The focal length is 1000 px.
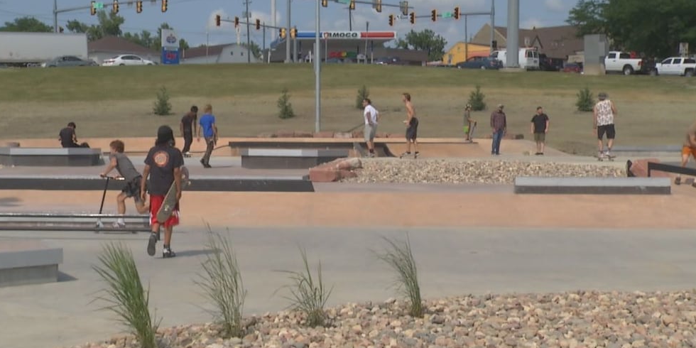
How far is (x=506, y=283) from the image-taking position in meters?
10.2

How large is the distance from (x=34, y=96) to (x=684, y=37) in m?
51.2

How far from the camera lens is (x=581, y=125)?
38.8 meters

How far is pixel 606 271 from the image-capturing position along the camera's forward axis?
1096 centimetres

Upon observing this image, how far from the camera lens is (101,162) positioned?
24890 mm

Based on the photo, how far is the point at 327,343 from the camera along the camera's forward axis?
21.8ft

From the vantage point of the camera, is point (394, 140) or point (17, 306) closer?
point (17, 306)

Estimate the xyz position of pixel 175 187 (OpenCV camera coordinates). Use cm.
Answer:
(-195, 16, 1128)

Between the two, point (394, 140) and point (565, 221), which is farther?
point (394, 140)

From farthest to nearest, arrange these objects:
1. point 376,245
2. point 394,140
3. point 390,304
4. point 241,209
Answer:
point 394,140 > point 241,209 > point 376,245 > point 390,304

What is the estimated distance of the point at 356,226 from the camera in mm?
14875

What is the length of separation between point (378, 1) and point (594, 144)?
33572 millimetres

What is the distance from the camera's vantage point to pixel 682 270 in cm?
1107

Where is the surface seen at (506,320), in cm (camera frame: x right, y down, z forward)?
(119, 110, 756)

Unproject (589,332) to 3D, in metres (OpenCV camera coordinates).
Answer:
(1.70, 1.11, 7.11)

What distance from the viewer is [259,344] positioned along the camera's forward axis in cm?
660

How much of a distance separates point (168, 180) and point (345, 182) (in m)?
7.86

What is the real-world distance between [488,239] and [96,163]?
44.6 ft

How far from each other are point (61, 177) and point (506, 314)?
459 inches

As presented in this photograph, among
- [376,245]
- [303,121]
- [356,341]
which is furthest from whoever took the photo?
[303,121]

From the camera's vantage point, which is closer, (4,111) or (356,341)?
(356,341)

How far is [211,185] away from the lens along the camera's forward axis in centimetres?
1689

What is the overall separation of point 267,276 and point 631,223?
6.70 m
